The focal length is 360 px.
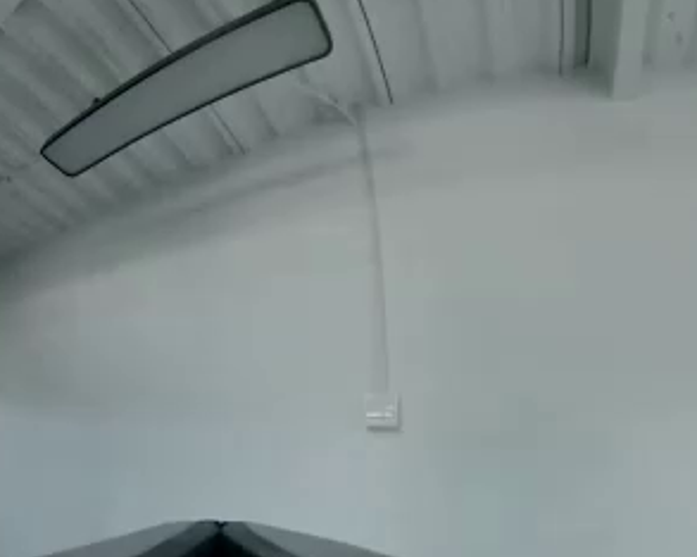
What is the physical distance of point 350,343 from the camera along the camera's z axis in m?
1.07

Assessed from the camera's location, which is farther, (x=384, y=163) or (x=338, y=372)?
(x=384, y=163)

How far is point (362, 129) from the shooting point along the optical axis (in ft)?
5.00

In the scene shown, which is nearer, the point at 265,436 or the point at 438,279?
the point at 265,436

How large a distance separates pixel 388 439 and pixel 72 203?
2.21 m

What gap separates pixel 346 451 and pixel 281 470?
7.66 inches

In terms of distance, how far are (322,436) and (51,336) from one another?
64.87 inches

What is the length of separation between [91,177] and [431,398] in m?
2.01

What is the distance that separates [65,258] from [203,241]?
1.19 m

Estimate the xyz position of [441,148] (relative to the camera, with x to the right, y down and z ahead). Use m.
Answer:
(0.346, -0.467, 1.358)

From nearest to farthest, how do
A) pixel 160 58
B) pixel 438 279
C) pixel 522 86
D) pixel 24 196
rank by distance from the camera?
pixel 438 279, pixel 160 58, pixel 522 86, pixel 24 196

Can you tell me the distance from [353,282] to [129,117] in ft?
3.16

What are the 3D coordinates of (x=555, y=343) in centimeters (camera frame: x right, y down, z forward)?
(54.5, 14.9, 93.4)

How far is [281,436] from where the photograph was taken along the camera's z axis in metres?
0.97

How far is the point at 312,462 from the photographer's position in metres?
0.91

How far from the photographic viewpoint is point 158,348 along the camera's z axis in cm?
125.0

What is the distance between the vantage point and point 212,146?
165.3cm

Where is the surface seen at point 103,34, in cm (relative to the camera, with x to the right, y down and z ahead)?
(-85.6, -102.1, 109.8)

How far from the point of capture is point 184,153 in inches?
65.56

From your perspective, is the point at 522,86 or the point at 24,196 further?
the point at 24,196

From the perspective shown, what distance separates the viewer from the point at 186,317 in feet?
4.22

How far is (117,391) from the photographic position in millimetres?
1198

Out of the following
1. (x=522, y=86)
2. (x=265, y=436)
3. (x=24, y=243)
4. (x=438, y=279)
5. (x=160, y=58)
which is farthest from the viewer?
(x=24, y=243)
